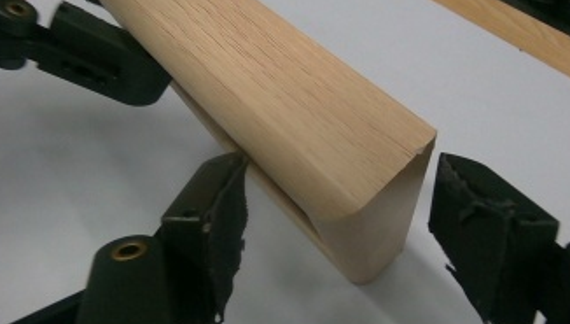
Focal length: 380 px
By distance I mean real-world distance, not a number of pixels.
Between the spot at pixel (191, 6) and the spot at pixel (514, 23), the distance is 14.5 in.
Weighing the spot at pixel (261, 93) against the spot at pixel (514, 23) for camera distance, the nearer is the spot at pixel (261, 93).
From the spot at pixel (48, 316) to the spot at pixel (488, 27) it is 15.9 in.
